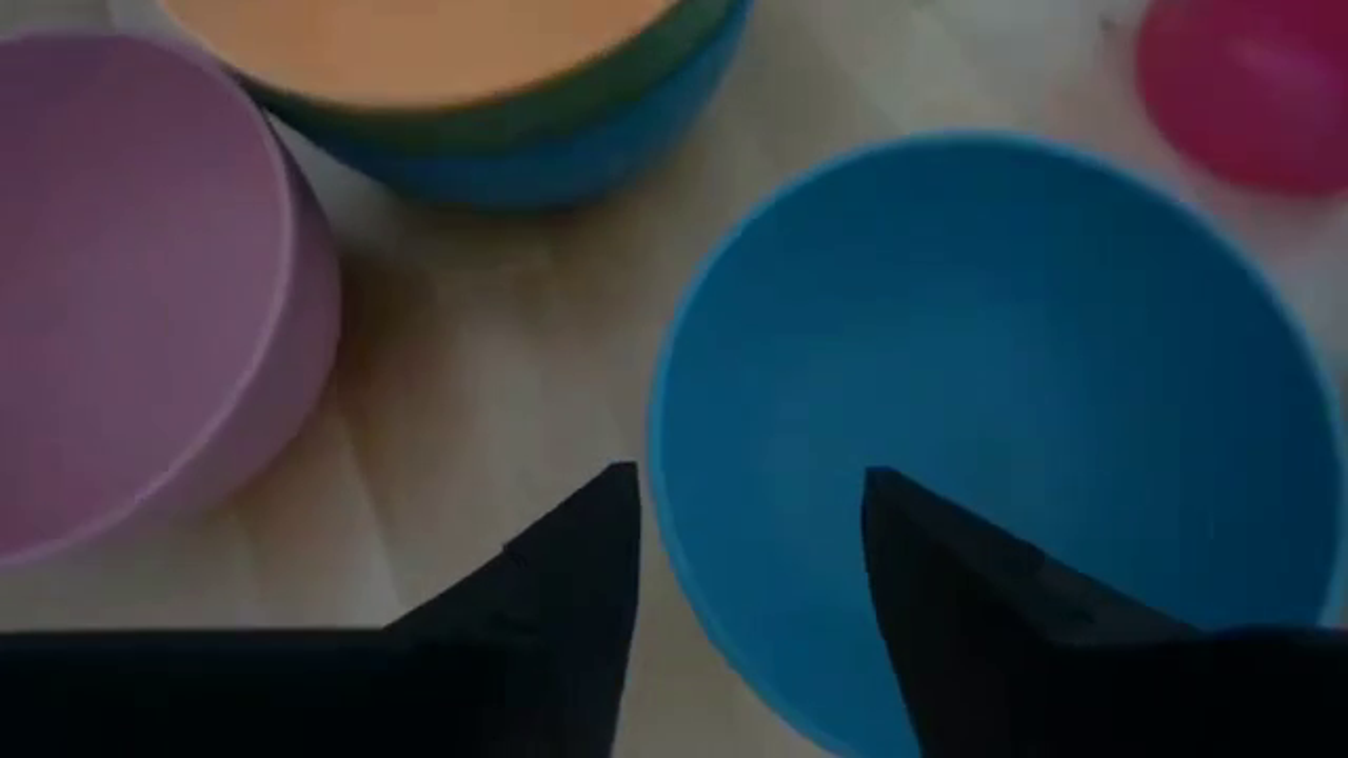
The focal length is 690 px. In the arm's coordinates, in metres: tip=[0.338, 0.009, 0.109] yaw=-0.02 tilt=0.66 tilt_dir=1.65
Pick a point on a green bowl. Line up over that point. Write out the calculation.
Green bowl: pixel (489, 127)
Where the gripper would land: (741, 535)
Offset right in the image ≈ -0.058 m
Offset up in the image ≈ 0.089 m
Image right, in the arm's axes = (cos(yaw), sin(yaw)) = (cos(-0.02), sin(-0.02)) = (1.000, -0.020)
Image up, in the arm's axes = (-sin(yaw), cos(yaw)) = (0.020, 1.000)
Move = offset right × image right + offset up × image up = -0.058 × (1.000, -0.020) + 0.089 × (0.020, 1.000) = (-0.056, 0.090) m
Goal = tip + move = (0.338, 0.009) + (-0.056, 0.090) = (0.282, 0.099) m
Length of the move = √((-0.056)² + 0.090²) = 0.106 m
Already lined up (within 0.02 m)? 0.106 ≥ 0.02, so no
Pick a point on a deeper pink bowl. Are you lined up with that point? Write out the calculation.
Deeper pink bowl: pixel (171, 295)
Where the gripper would land: (741, 535)
Offset right in the image ≈ -0.194 m
Offset up in the image ≈ 0.082 m
Image right, in the arm's axes = (cos(yaw), sin(yaw)) = (cos(-0.02), sin(-0.02)) = (1.000, -0.020)
Image up, in the arm's axes = (-sin(yaw), cos(yaw)) = (0.020, 1.000)
Move = offset right × image right + offset up × image up = -0.194 × (1.000, -0.020) + 0.082 × (0.020, 1.000) = (-0.192, 0.086) m
Goal = tip + move = (0.338, 0.009) + (-0.192, 0.086) = (0.146, 0.095) m
Length of the move = √((-0.192)² + 0.086²) = 0.210 m
Lined up (within 0.02 m)? 0.210 ≥ 0.02, so no
